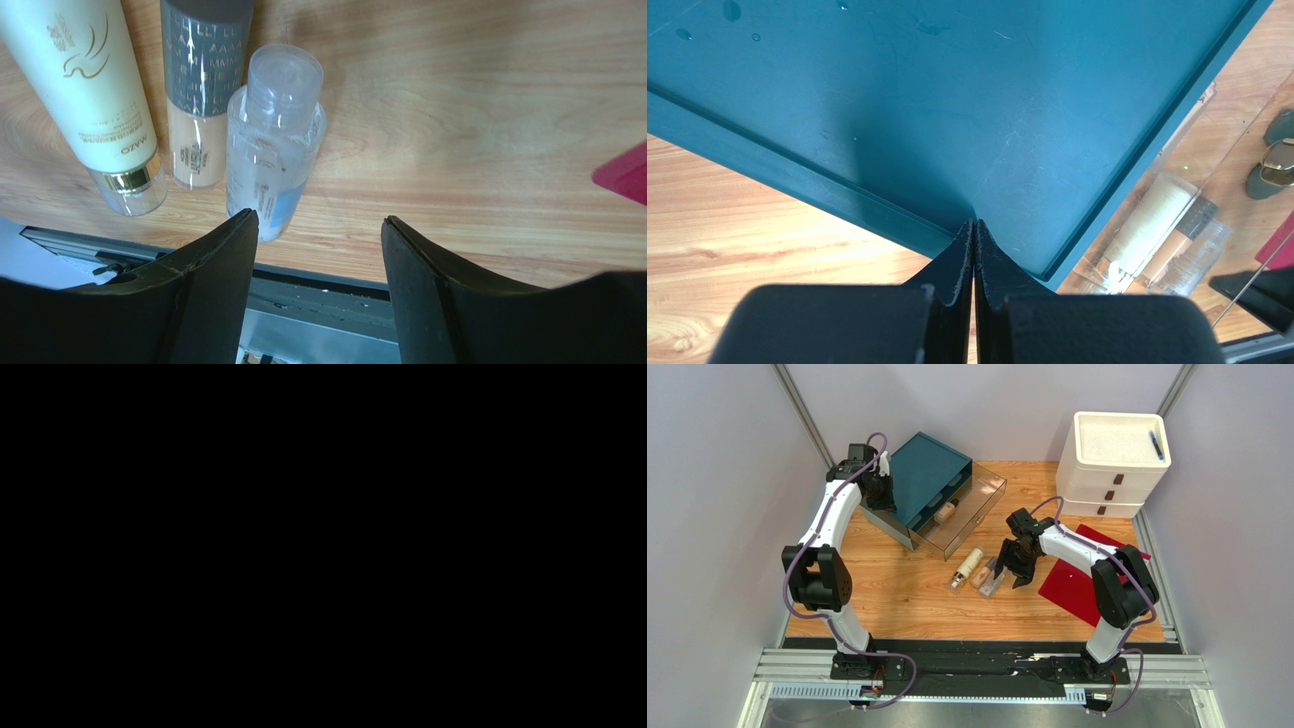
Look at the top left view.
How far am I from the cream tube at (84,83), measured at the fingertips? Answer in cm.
11.3 cm
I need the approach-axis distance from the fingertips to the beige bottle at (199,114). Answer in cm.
3.0 cm
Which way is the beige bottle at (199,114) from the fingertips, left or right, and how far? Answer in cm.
left by 5.1 cm
